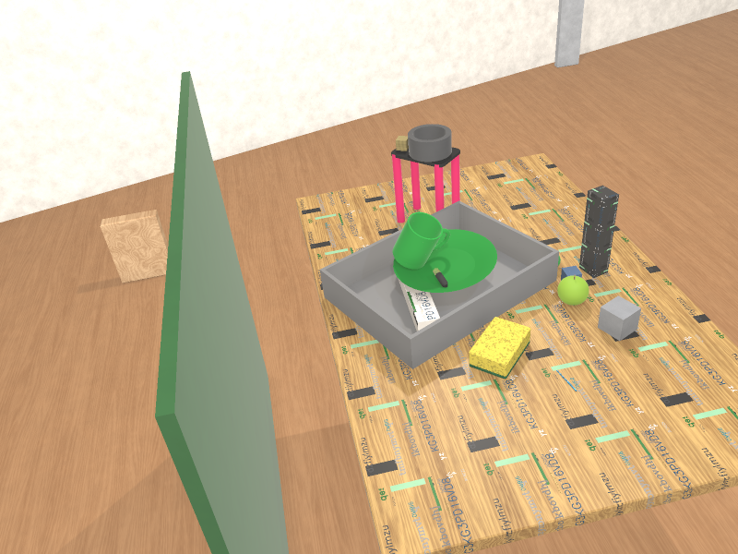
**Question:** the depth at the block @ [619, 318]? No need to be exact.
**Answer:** 1.2 m

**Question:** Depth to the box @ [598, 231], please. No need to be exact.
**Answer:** 1.3 m

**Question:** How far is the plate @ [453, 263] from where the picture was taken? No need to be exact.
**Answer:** 1.4 m

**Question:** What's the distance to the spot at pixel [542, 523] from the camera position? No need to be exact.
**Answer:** 1.0 m

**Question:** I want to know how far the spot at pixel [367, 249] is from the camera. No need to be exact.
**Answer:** 1.4 m

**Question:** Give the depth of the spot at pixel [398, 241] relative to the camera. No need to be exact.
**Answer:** 1.4 m

